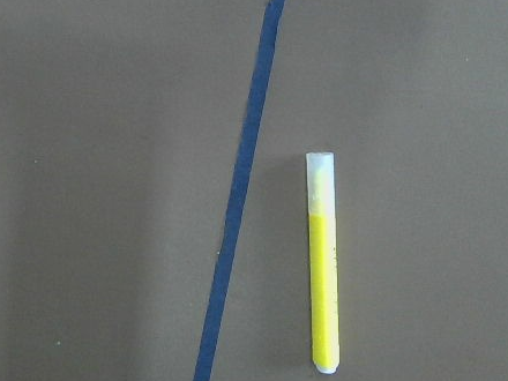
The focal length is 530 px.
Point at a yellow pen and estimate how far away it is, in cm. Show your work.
Position in the image: (322, 263)
Edges: (320, 152), (326, 373)
Size in the image = sqrt((326 - 320)^2 + (373 - 152)^2) = 221 px
True size ≈ 13.3 cm
Distance from the camera = focal length * true size / size in the image = 530 * 13.3 / 221 = 31.9 cm
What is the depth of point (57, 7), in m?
0.32
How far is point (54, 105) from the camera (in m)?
0.33
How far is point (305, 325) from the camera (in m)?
0.33
